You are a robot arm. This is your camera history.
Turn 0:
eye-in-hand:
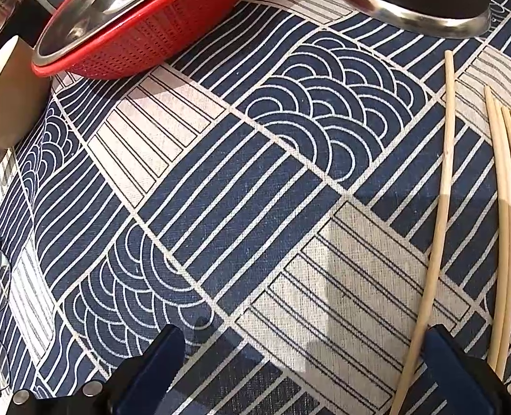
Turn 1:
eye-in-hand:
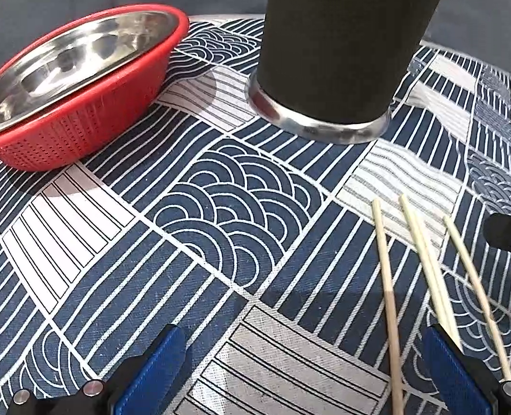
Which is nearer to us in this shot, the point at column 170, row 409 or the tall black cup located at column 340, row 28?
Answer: The point at column 170, row 409
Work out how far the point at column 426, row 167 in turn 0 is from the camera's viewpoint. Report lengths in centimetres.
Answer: 11 cm
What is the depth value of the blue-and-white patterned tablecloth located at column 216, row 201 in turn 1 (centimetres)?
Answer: 16 cm
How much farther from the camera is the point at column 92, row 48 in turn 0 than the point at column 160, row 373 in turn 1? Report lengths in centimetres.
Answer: 2 cm
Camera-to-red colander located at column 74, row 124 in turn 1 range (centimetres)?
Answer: 13 cm
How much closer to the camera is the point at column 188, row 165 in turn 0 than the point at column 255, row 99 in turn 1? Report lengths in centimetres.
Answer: 6 cm
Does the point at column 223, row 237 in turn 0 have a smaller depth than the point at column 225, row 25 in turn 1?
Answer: Yes
